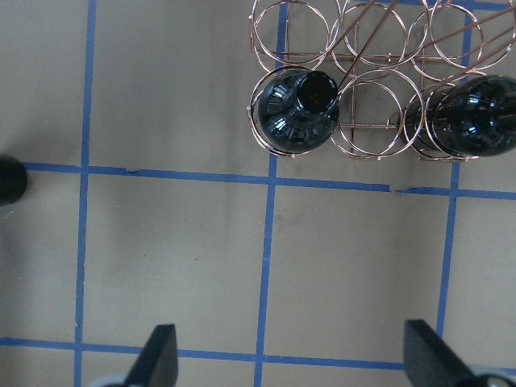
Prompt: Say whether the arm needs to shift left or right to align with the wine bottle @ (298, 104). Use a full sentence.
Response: Measured against the claw, the wine bottle @ (298, 104) lies right.

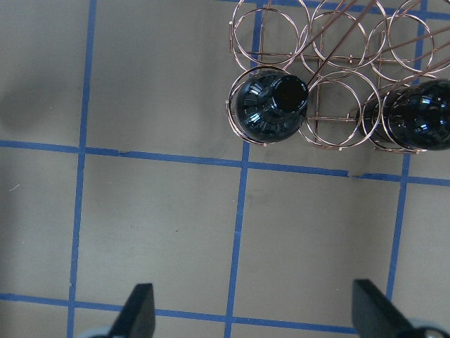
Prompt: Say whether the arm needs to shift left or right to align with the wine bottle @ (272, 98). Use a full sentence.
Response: Measured against the claw, the wine bottle @ (272, 98) lies right.

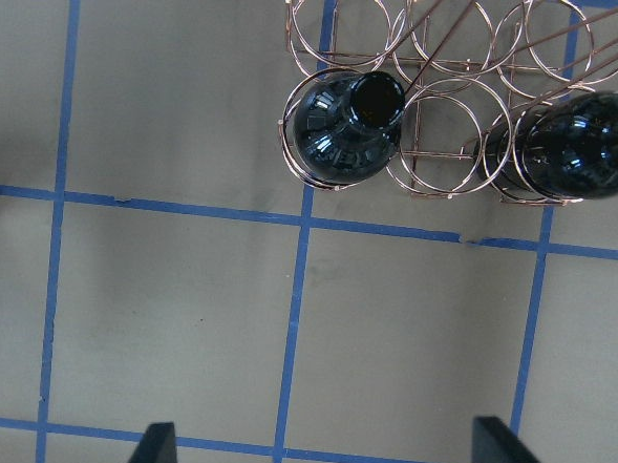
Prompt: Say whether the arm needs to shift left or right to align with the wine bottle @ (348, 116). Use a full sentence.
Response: Measured against the claw, the wine bottle @ (348, 116) lies right.

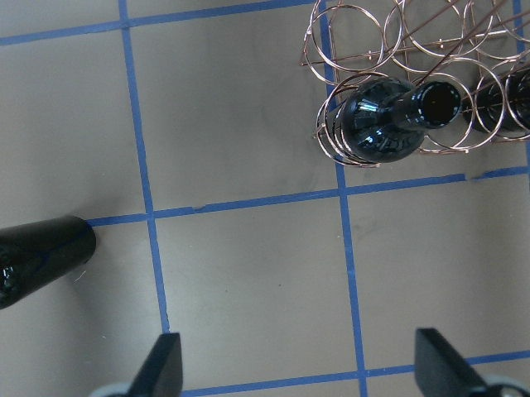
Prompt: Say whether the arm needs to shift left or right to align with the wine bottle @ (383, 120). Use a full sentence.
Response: Measured against the claw, the wine bottle @ (383, 120) lies right.

